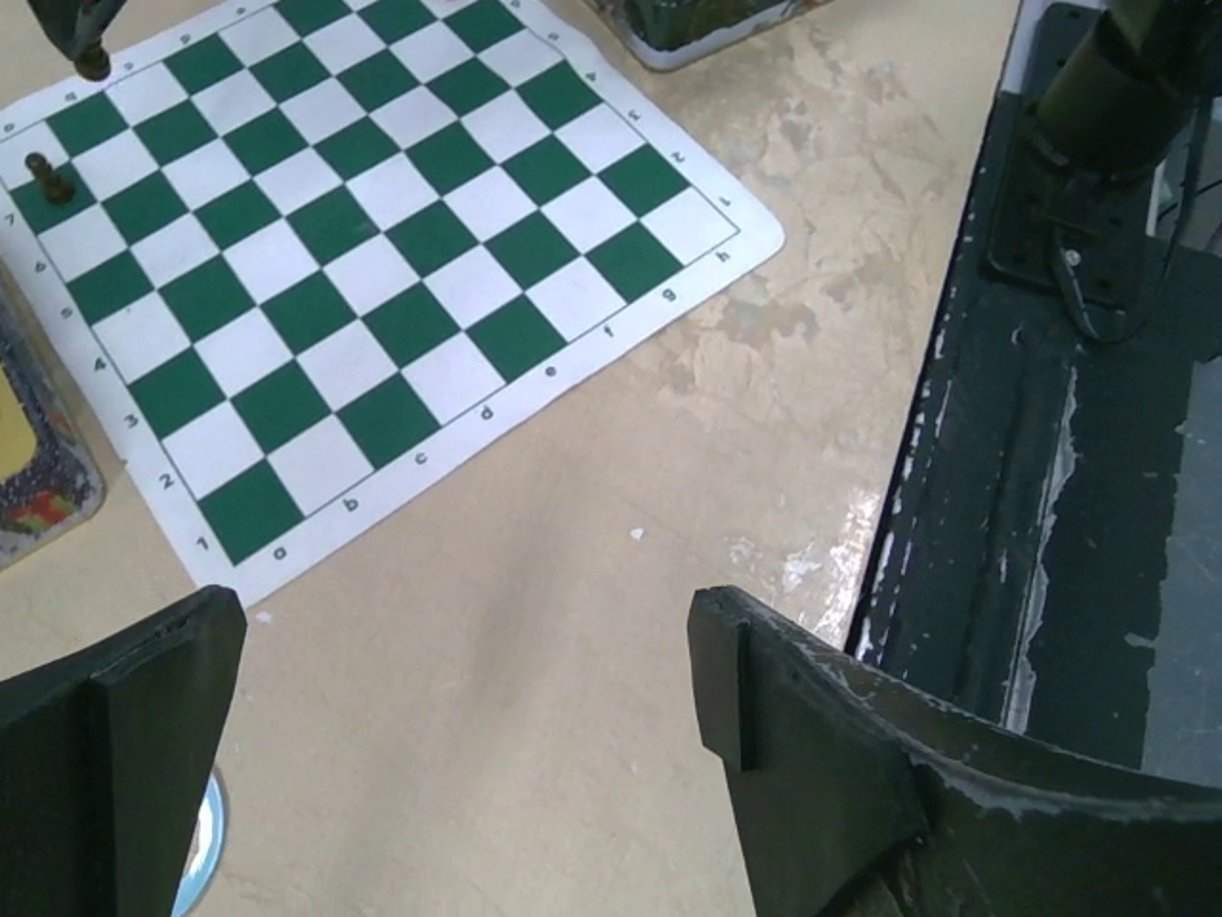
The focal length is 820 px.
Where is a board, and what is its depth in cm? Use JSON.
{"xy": [396, 214], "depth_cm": 42.9}
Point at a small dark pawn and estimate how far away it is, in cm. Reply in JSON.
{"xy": [58, 190], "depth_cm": 43.2}
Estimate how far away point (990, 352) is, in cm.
39.0
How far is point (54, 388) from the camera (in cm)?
39.0
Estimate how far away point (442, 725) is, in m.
0.332
